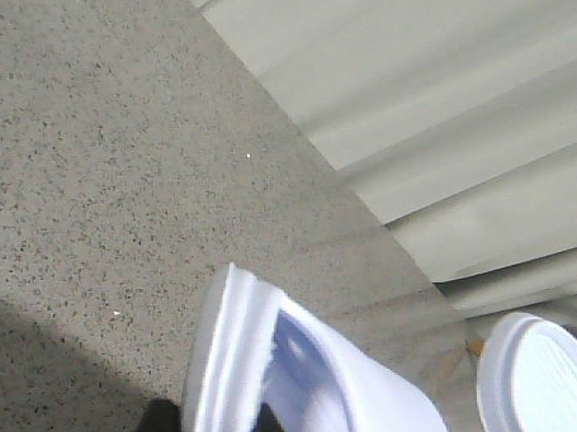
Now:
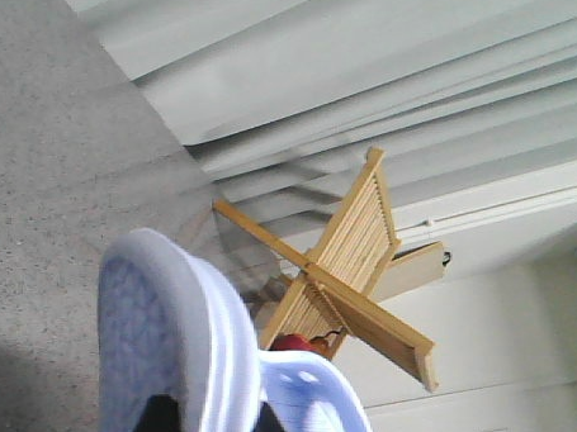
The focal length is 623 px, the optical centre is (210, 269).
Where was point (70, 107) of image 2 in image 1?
[330, 253]
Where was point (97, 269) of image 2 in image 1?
hidden
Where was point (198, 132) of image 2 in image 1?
[451, 270]
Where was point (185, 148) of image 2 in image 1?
[435, 286]
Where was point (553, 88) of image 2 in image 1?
out of view
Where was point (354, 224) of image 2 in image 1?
out of view
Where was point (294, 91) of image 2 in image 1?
[563, 229]
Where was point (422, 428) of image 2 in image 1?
out of view
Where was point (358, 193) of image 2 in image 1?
out of view
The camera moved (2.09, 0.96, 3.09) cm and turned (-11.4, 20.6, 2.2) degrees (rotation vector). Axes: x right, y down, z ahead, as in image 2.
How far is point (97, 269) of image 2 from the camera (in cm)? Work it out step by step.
Same point in image 1: hidden, so can't triangulate
Depth ≈ 57.0 cm
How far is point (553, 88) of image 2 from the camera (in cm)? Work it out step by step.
Same point in image 1: out of view, so can't triangulate
Depth ≈ 94.5 cm
